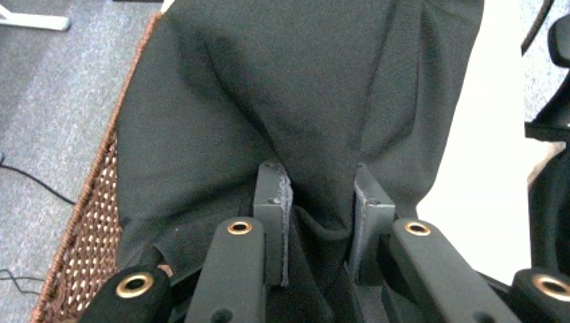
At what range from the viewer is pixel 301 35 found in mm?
81

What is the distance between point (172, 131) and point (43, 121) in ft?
5.324

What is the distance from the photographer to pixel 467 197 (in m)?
0.370

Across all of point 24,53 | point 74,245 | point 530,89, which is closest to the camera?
point 74,245

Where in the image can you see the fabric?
[269,101]

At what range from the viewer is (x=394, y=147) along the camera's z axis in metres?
0.137

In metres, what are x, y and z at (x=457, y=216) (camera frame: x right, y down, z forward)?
(0.218, 0.068, 0.366)

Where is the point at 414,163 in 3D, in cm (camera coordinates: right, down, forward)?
(6.1, 0.1, 13.8)

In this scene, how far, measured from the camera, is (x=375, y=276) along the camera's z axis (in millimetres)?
77

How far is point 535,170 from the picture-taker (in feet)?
1.387

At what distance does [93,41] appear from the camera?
1.434 metres

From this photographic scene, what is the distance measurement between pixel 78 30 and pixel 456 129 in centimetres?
178.7

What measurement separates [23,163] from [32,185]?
4.79 inches

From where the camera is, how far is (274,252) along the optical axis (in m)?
0.073

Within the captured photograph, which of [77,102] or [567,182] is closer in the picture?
[567,182]

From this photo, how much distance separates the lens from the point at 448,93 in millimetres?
136

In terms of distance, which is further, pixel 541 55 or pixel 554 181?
pixel 541 55

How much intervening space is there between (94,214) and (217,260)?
1.136ft
